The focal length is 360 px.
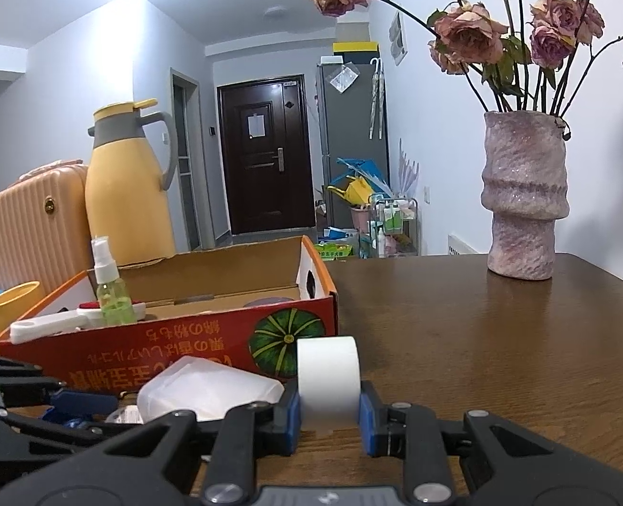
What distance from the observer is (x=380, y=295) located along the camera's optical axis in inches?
17.28

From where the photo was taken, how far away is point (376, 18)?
2663 millimetres

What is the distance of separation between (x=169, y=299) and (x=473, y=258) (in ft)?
1.618

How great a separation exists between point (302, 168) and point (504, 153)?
434.4 centimetres

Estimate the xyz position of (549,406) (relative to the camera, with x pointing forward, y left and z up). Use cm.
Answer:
(20.0, -17.5, -10.7)

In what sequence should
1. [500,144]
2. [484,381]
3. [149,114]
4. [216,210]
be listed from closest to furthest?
1. [484,381]
2. [500,144]
3. [149,114]
4. [216,210]

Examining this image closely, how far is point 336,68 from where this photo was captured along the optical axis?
9.074ft

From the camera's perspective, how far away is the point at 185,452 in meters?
0.072

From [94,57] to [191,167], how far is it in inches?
73.08

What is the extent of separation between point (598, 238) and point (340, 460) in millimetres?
615

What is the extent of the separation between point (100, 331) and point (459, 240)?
4.381 ft

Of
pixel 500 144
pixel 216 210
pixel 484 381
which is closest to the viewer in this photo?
pixel 484 381

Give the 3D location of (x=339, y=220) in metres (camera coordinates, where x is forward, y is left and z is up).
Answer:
(3.131, -0.245, 0.290)

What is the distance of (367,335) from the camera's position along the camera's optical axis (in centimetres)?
34.3

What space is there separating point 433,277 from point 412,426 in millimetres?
439

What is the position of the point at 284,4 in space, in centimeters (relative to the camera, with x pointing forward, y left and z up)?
(314.8, 32.1, 271.5)

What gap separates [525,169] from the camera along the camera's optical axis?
40.2cm

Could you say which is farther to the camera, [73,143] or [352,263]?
[73,143]

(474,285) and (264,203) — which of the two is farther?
(264,203)

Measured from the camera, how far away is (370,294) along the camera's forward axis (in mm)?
447

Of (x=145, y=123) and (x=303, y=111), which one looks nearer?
(x=145, y=123)

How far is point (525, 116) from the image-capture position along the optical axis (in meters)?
0.384

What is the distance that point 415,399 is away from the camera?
23.8cm
